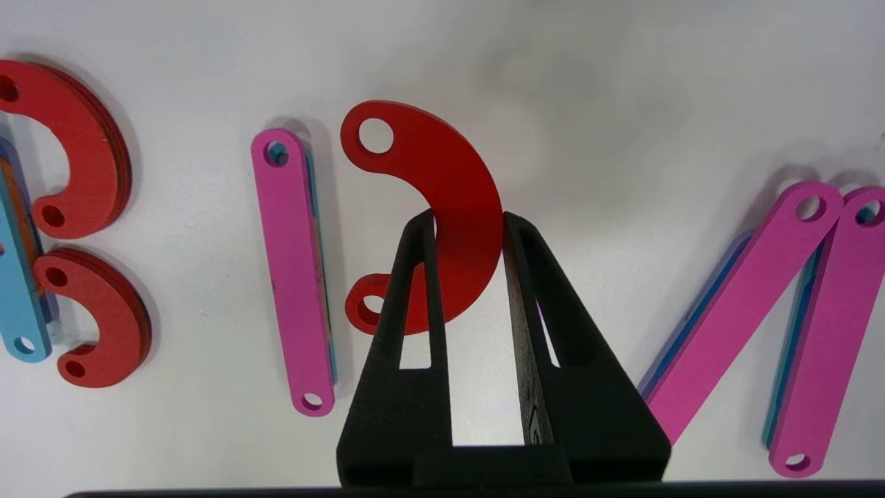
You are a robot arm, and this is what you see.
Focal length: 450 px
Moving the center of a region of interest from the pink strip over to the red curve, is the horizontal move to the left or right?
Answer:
right
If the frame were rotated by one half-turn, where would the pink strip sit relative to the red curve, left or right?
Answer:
right
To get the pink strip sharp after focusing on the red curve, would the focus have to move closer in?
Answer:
no
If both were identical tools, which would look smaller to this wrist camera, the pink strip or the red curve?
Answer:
the pink strip
